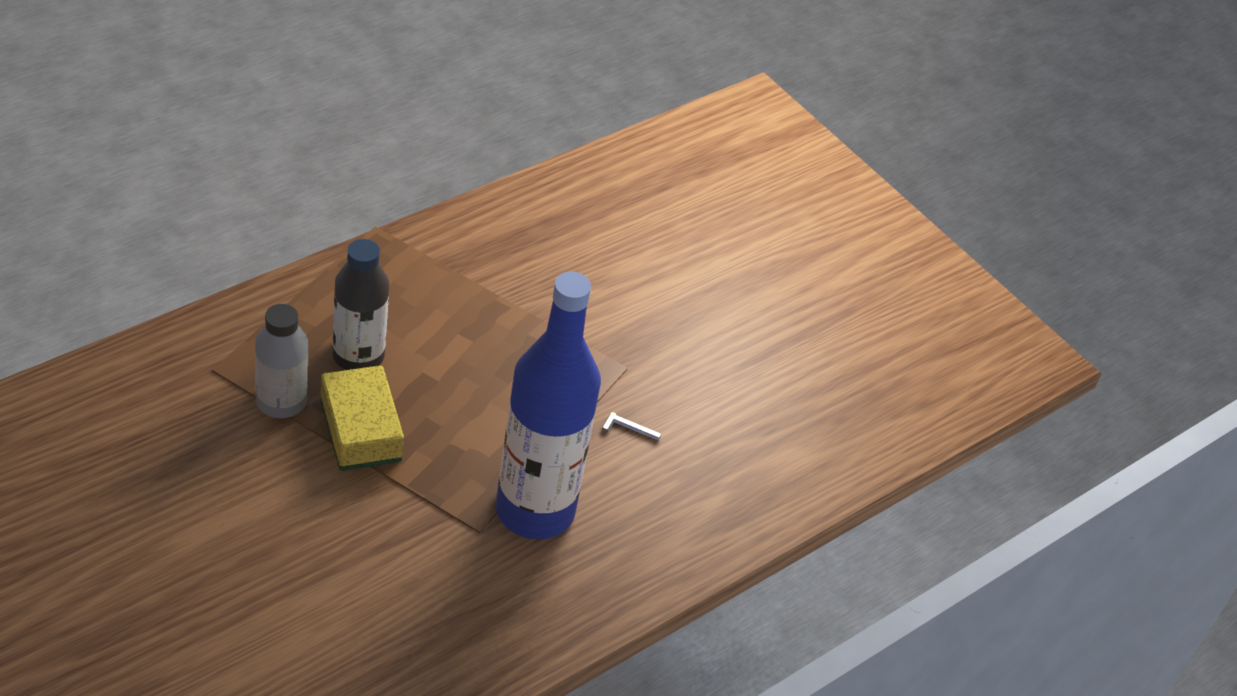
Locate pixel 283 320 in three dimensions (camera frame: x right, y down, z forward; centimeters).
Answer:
(-30.8, -2.6, 172.3)

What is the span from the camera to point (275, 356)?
1.73 meters

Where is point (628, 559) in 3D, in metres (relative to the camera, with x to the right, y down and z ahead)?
(0.009, 0.197, 1.742)

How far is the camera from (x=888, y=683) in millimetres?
1407

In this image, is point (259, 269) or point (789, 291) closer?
point (789, 291)

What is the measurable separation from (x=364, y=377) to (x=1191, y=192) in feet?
6.46

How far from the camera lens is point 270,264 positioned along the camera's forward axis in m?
2.87

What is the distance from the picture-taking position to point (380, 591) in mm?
1681

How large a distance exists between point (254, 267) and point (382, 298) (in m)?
1.13

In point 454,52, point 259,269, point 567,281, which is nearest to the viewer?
point 567,281

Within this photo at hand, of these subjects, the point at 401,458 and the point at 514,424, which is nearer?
the point at 514,424

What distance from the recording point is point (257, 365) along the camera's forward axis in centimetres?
175.7

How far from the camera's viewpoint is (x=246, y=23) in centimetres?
325.1

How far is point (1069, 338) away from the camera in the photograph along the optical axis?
3.00m

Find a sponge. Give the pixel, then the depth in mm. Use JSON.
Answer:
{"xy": [361, 418], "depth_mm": 1760}

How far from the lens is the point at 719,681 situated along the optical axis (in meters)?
2.47

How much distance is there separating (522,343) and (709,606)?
34.7 centimetres

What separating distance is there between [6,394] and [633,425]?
1.963 ft
